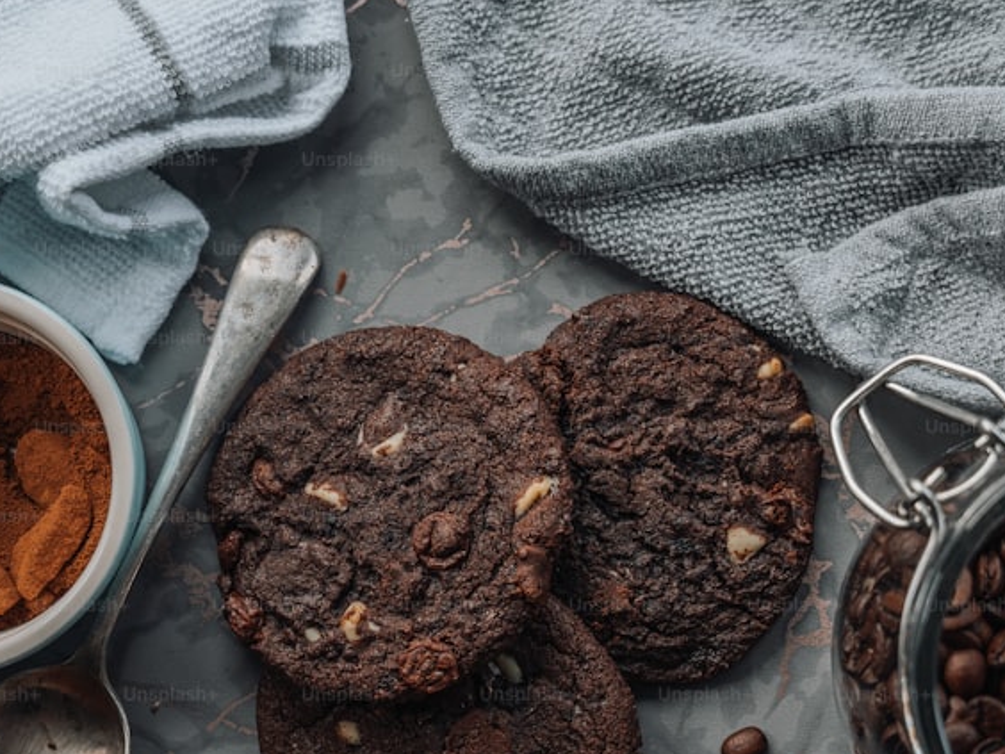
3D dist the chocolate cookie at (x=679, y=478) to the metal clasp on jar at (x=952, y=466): 0.064 m
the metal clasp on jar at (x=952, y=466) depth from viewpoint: 0.368 m
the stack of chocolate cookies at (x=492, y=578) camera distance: 0.387 m
